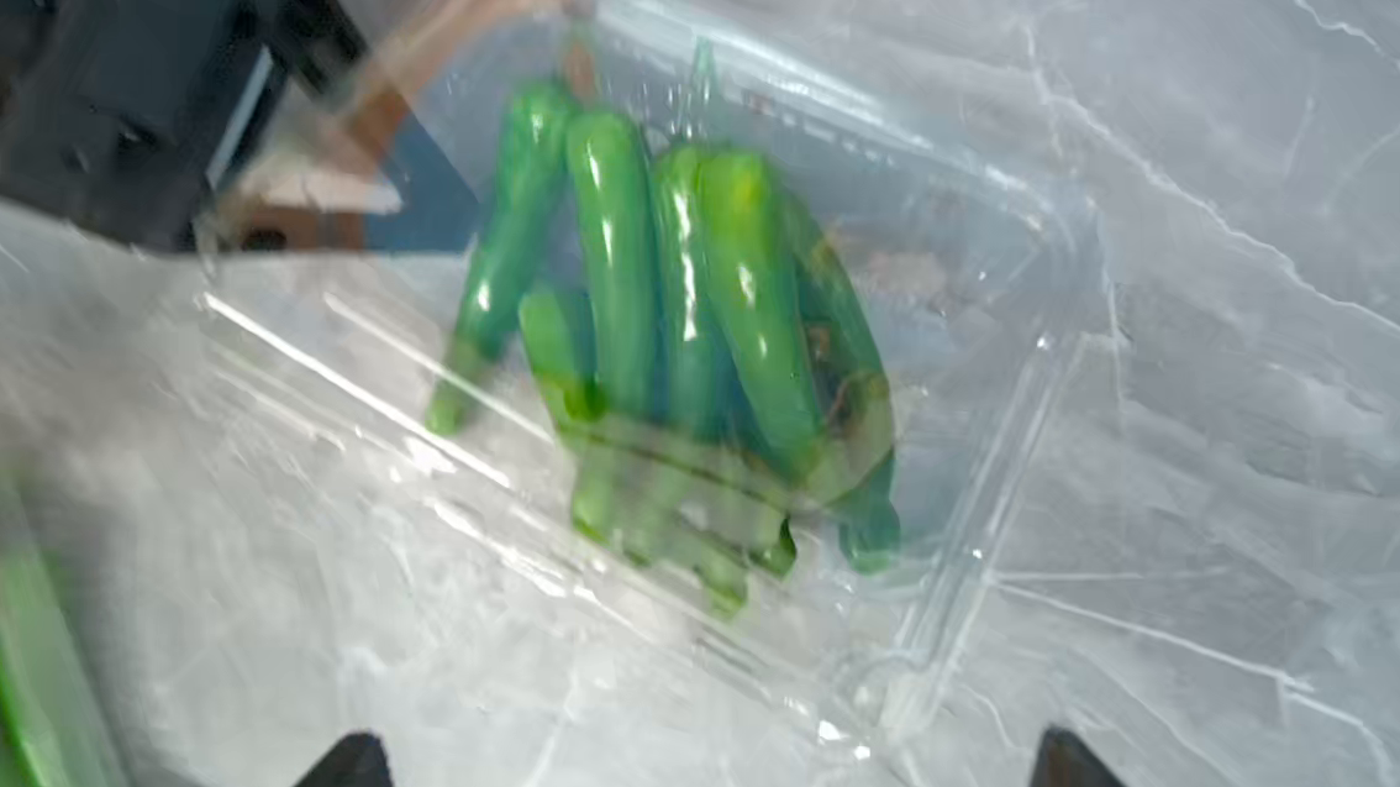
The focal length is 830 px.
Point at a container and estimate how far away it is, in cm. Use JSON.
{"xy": [966, 241], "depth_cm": 26.5}
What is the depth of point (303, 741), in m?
0.229
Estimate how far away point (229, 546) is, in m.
0.245
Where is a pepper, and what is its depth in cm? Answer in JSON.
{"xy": [529, 179], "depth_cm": 21.9}
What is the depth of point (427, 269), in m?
0.267
